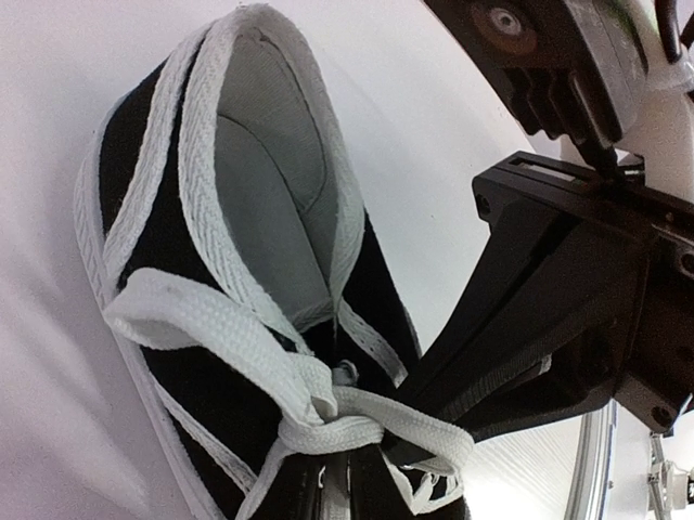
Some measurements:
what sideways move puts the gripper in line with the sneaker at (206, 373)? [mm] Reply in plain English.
The left/right displacement of the sneaker at (206, 373) relative to the tool tip is 28 mm left.
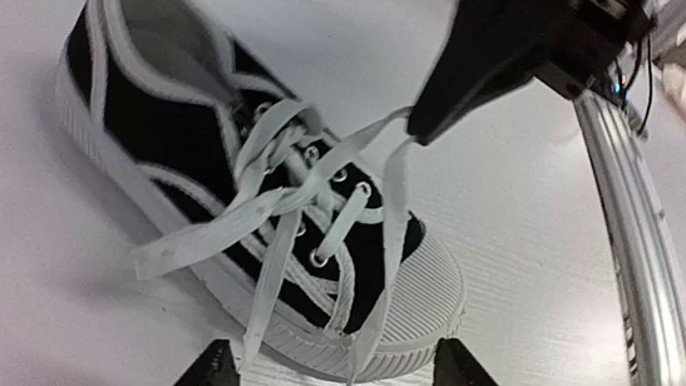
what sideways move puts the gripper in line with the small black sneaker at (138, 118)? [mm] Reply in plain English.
The left/right displacement of the small black sneaker at (138, 118) relative to the tool tip is 83 mm left.
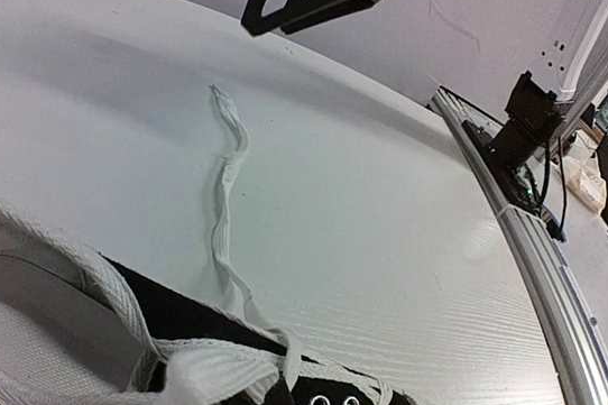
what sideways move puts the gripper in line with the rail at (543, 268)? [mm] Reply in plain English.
The left/right displacement of the rail at (543, 268) relative to the tool tip is 318 mm right.
